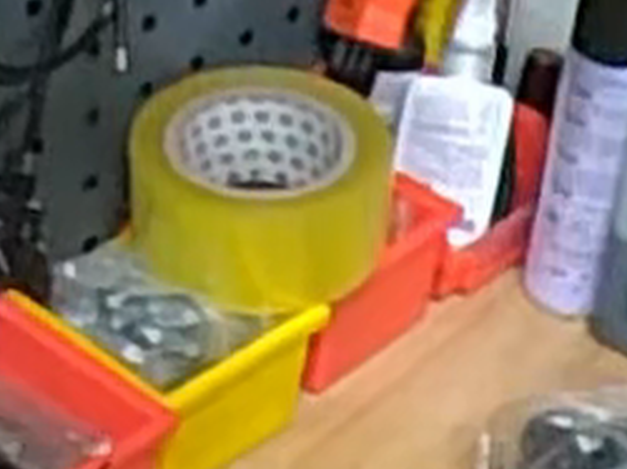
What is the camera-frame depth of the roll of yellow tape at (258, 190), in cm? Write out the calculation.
Edges: (127, 190), (390, 190)
True size parallel to the image plane ≈ 12.5 cm
Apparent size = 390 - 127 = 263 px
Focal length ≈ 1800 px
Depth = focal length × true size / apparent size = 1800 × 12.5 / 263 = 85.6 cm
